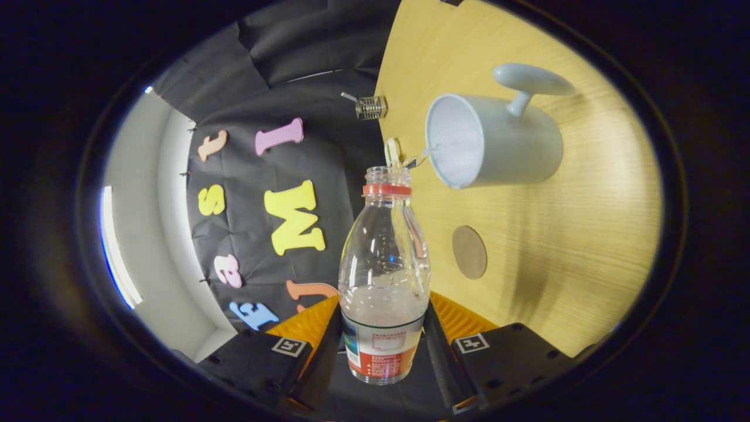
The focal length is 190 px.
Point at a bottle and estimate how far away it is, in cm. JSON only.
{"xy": [384, 275], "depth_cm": 10.0}
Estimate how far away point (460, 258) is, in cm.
36.2
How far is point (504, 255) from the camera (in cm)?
22.4
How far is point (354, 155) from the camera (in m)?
0.795
